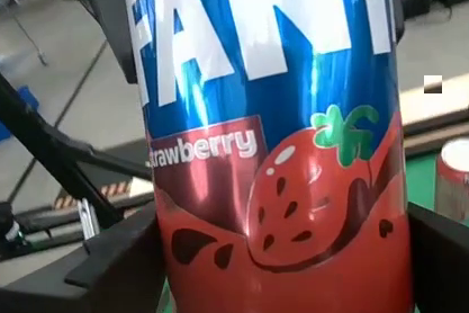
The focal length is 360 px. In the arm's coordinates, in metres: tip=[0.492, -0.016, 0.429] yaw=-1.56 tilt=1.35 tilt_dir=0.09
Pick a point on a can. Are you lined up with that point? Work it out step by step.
Can: at (262, 29)
Going straight down, the gripper lands at: (280, 215)
Gap right in the picture: about 0.011 m (measured parallel to the ground, though from here the point appears left of the landing spot)
Gap up in the picture: about -0.007 m (measured parallel to the ground, though from here the point appears above the landing spot)
Picture right, in the arm's axes = (cos(yaw), sin(yaw)) = (cos(-1.56), sin(-1.56)) = (0.011, -1.000)
Picture up, in the arm's axes = (-sin(yaw), cos(yaw)) = (1.000, 0.011)
Move = gap right * picture right + gap up * picture up = 0.011 * (0.011, -1.000) + (-0.007) * (1.000, 0.011) = (-0.007, -0.011) m
Target = tip + move = (0.492, -0.016) + (-0.007, -0.011) = (0.485, -0.027) m
Distance to move = sqrt((-0.007)^2 + (-0.011)^2) = 0.013 m
Lined up (within 0.02 m)? 0.013 < 0.02, so yes
